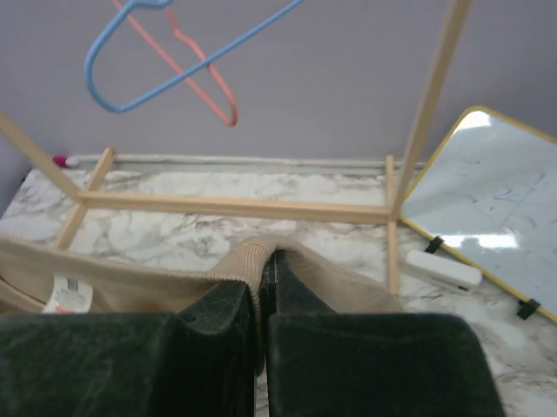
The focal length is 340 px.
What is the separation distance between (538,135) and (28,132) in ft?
3.132

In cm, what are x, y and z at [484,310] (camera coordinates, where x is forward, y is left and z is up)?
(50.1, -30.1, -14.9)

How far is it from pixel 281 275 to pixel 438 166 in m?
0.515

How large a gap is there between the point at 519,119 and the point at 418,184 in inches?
7.81

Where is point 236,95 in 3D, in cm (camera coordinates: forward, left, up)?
(58.7, 7.5, 19.6)

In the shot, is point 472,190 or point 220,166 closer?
point 472,190

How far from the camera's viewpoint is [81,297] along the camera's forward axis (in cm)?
16.5

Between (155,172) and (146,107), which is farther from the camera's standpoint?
(155,172)

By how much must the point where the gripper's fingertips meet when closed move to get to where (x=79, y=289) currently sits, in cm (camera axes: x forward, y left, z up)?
(1.6, 9.1, -2.1)

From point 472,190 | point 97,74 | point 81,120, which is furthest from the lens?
point 81,120

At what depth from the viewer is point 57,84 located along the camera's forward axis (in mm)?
613

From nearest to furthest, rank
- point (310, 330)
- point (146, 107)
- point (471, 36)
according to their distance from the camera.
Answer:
1. point (310, 330)
2. point (471, 36)
3. point (146, 107)

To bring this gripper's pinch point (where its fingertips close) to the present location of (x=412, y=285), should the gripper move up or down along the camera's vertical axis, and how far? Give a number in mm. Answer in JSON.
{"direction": "down", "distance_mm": 99}

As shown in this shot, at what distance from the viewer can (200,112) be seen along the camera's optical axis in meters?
0.630

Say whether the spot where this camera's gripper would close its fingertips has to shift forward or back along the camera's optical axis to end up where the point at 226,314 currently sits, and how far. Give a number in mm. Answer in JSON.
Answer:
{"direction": "back", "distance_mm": 72}

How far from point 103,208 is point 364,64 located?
55.4cm

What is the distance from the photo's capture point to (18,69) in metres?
0.594

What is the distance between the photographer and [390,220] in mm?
566

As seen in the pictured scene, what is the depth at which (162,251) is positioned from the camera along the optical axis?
0.615 m

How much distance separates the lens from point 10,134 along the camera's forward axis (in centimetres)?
51.6

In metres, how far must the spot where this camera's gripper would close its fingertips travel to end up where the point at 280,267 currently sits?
0.035

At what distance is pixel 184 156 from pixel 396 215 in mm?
449

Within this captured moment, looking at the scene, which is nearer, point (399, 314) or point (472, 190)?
point (399, 314)

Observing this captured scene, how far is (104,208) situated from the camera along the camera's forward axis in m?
0.679

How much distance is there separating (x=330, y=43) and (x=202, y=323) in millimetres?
500

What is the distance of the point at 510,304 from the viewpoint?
50.1cm

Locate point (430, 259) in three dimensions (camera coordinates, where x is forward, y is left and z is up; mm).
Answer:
(512, -225, -74)
